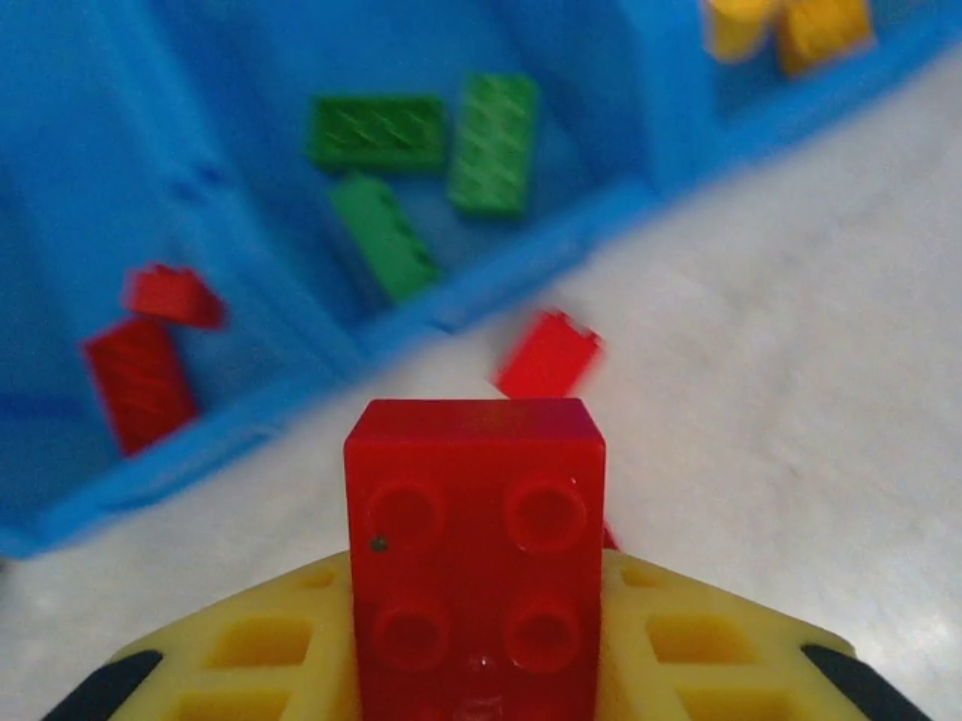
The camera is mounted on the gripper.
range to the small green lego at 489,181 ... 0.269 metres
width (the small green lego at 489,181) ... 0.035 metres
est. length of the small green lego at 489,181 ... 0.066 metres
the bright blue plastic tray at 152,134 depth estimate ... 0.190 metres
